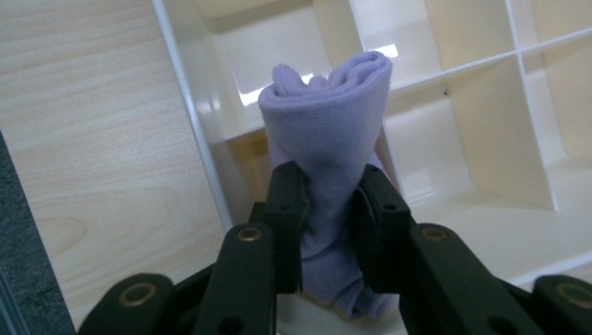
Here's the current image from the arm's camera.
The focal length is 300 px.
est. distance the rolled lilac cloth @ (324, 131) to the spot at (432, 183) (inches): 4.1
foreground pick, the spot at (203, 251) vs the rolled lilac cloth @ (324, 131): rolled lilac cloth @ (324, 131)
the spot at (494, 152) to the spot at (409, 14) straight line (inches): 3.2
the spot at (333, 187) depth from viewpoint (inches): 3.6
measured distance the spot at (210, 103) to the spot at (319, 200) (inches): 1.9
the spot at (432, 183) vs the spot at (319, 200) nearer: spot at (319, 200)
